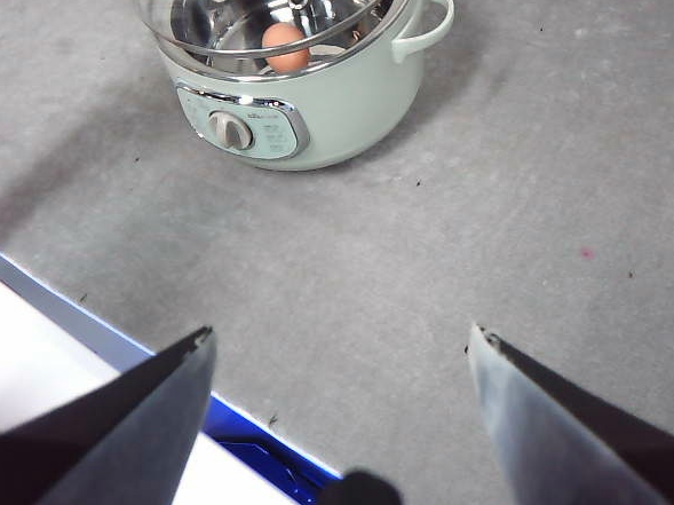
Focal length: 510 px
Question: How far should you strafe to line up with the egg seen at [283, 34]? A rough figure will do. Say it as you would aloud.
Answer: Left: sixty-four millimetres

Question: How far above or below the gripper's pointing line is the egg seen at [283, 34] in the wrist camera image? A rough figure will do. Say it as you would aloud.
Answer: Up: seventy-six millimetres

Question: Would the gripper still be short of the egg seen at [283, 34] after advancing 200 millimetres in the direction it points? Reply YES or NO.
Answer: YES

